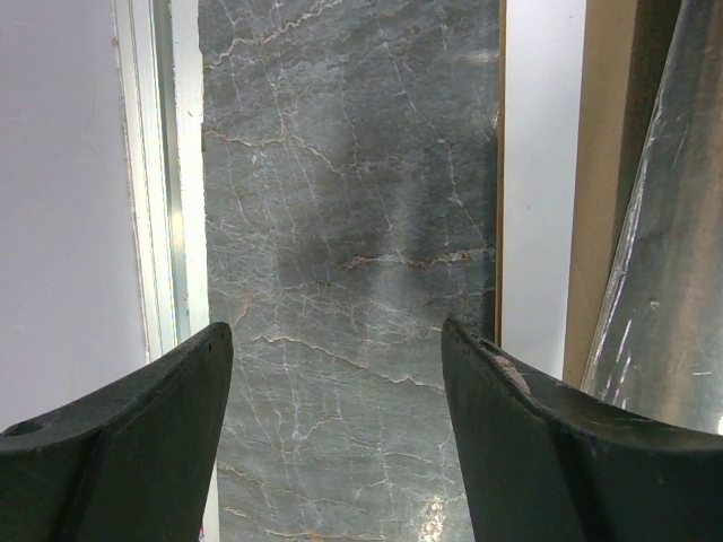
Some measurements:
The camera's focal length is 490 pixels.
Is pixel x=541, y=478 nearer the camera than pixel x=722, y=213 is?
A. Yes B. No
A. Yes
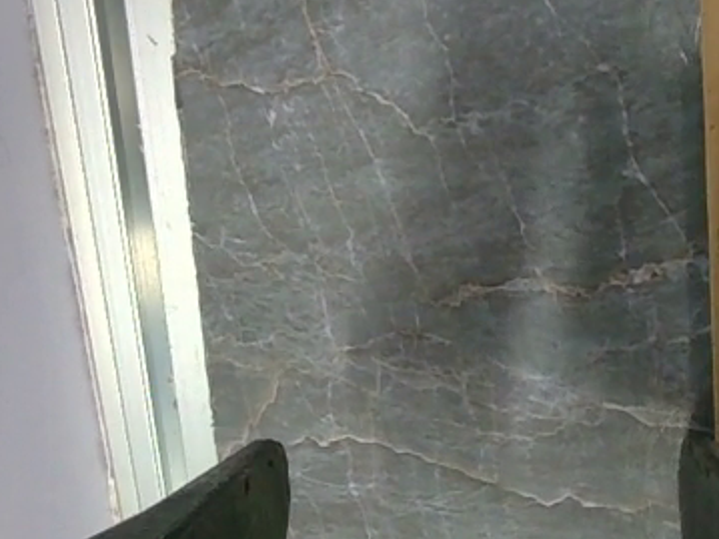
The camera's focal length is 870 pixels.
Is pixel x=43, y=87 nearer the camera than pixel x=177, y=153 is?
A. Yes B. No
B. No
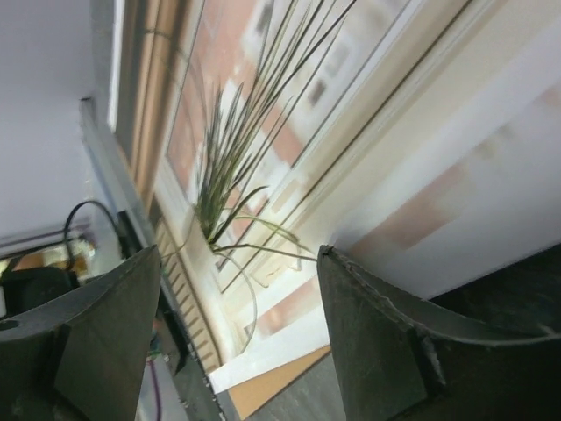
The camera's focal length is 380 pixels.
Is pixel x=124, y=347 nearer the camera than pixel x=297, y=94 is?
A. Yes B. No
A. Yes
